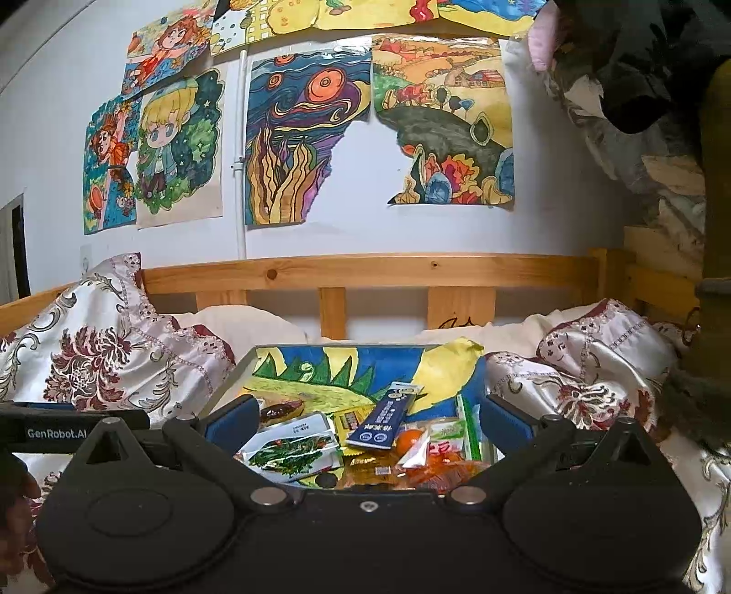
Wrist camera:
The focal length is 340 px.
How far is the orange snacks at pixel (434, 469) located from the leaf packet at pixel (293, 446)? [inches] 5.8 in.
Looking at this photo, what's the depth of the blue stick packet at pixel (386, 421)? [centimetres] 34.1 cm.
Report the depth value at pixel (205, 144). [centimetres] 60.5 cm.
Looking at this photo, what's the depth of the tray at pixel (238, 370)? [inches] 19.5 in.
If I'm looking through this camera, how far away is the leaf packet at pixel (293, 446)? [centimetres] 32.6 cm.
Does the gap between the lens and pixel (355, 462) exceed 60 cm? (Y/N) N.
